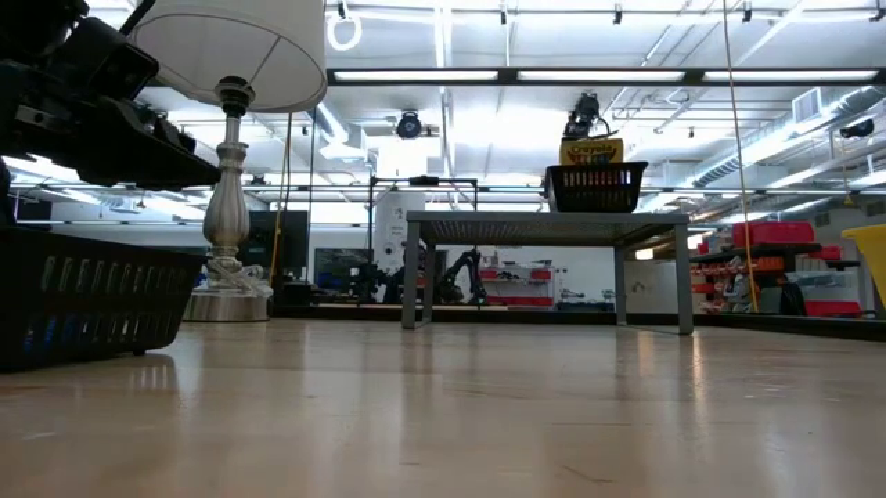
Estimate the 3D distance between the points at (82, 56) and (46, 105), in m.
0.06
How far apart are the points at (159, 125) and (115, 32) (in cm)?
7.0
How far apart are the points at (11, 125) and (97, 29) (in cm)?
11.0
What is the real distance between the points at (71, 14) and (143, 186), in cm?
15.0
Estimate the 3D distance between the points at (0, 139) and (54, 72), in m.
0.10
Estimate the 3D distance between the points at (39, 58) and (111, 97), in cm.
6.6
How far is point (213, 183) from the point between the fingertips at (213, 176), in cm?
1.2
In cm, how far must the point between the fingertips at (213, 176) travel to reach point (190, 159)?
2.2
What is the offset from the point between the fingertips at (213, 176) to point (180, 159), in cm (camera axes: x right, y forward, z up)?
-1.5, -1.9, 0.9
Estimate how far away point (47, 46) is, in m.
0.35
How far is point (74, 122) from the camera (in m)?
0.31
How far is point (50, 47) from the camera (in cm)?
35.7
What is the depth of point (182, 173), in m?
0.34
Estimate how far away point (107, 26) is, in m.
0.34
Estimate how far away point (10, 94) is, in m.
0.26
